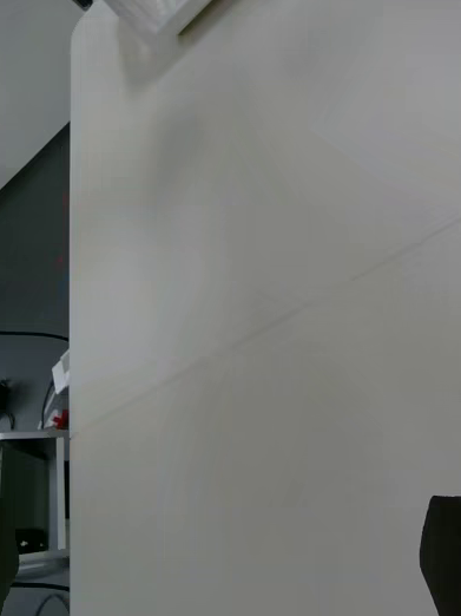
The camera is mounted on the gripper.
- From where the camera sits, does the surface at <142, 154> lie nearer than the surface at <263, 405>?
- No.
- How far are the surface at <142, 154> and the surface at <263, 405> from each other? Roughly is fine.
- 37 centimeters.
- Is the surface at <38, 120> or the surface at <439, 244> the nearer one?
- The surface at <439, 244>.
